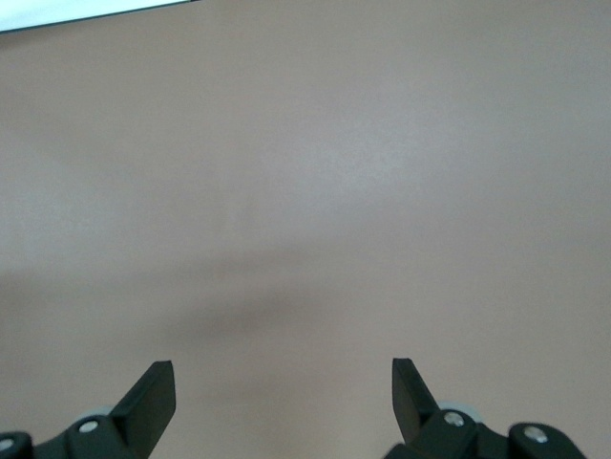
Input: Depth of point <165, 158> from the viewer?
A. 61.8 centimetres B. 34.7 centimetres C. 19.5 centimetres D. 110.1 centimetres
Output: A
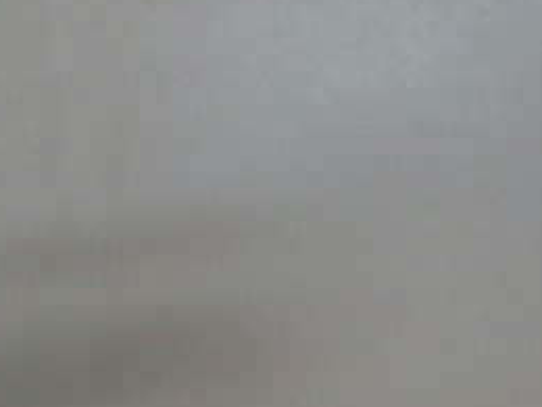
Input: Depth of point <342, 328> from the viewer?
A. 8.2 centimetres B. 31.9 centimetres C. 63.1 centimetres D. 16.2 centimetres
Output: C
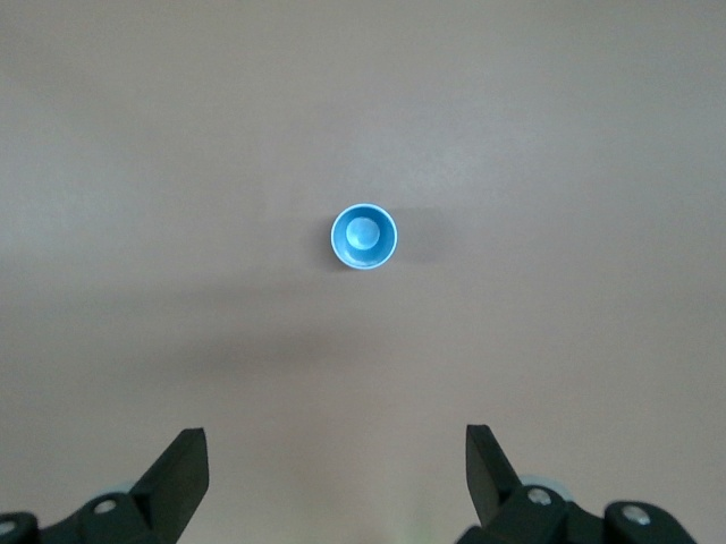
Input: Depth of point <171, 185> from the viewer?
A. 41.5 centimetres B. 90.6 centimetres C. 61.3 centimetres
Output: C
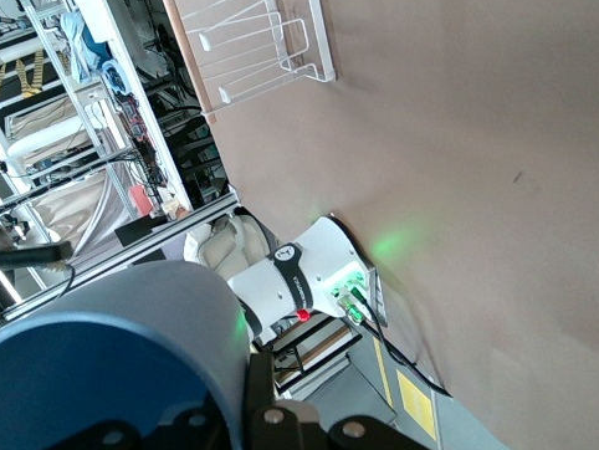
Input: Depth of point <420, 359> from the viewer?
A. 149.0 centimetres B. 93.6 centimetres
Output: B
